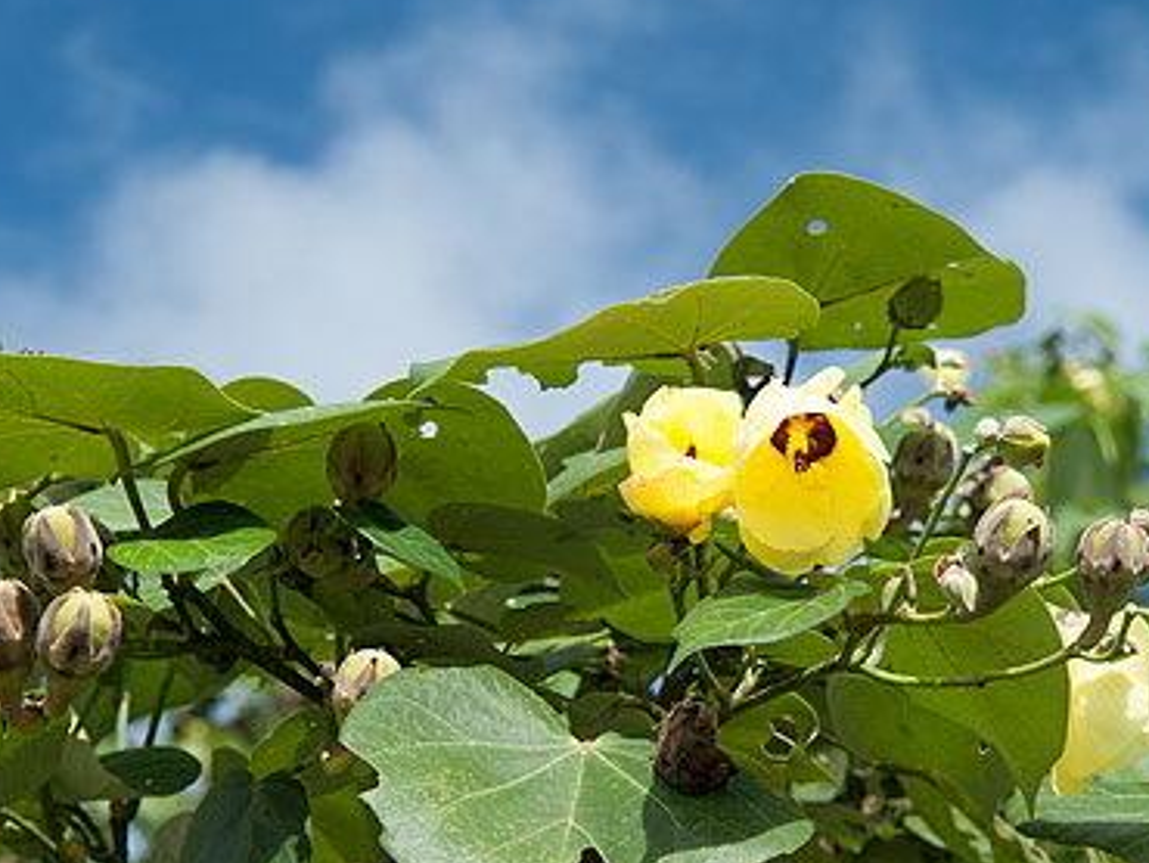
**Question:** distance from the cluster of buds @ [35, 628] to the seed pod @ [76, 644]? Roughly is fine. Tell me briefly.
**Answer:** It's about 3 centimetres.

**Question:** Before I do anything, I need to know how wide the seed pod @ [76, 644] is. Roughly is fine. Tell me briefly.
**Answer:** 2 centimetres, roughly.

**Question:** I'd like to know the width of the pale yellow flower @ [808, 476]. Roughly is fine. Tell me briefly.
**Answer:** About 6 centimetres across.

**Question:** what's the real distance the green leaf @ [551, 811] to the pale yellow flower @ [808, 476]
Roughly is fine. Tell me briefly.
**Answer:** ~14 centimetres

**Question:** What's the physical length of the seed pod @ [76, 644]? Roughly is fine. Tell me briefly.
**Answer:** Best guess, 4 centimetres.

